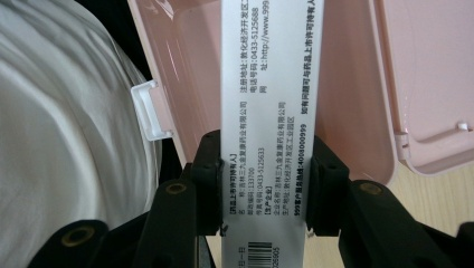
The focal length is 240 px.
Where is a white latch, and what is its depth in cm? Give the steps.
Pixel: (147, 123)
Endpoints: (141, 84), (159, 139)
Apparent span = √((159 − 141)² + (139 − 84)²) = 58 px
True span ≈ 4.6 cm
Distance from the camera = focal length × true span ÷ apparent span = 240 × 4.6 ÷ 58 = 19.0 cm
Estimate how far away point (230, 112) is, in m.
0.079
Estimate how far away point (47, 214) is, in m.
0.240
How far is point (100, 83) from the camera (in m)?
0.280
